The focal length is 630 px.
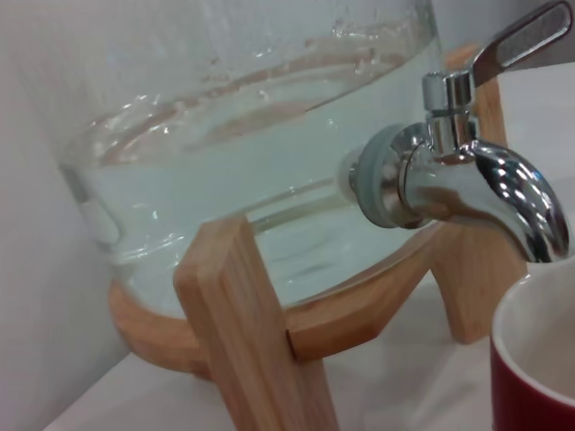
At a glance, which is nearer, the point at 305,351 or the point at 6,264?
the point at 305,351

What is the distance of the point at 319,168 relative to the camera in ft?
0.64

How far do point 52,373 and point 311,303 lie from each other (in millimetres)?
241

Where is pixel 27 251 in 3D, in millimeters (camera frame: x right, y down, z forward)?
(-151, 21, 364)

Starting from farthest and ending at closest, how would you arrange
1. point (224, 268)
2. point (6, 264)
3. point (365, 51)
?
point (6, 264) → point (365, 51) → point (224, 268)

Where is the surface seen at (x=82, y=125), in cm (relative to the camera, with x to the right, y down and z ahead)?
(-6.6, -2.9, 20.1)

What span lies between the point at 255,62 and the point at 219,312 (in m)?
0.07

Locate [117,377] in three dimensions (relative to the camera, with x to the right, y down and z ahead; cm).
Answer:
(-10.6, 10.1, 39.1)

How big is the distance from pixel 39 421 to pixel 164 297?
0.21 m

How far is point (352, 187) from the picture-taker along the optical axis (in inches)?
7.84

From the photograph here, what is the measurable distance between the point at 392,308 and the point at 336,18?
9.1 cm

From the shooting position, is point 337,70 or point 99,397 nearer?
point 337,70

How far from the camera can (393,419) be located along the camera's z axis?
0.29 meters

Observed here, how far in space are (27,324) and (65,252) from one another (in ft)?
0.16

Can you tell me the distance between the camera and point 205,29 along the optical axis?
0.18 metres

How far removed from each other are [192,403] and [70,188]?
0.17m

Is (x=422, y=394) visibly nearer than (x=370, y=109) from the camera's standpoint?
No

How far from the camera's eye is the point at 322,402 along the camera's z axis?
0.22 metres

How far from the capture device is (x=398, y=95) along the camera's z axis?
0.20 m

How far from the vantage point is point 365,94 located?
190mm

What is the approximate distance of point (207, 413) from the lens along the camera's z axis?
335 millimetres

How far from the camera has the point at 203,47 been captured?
17.8 centimetres

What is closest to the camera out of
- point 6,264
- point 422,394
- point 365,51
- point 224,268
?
point 224,268
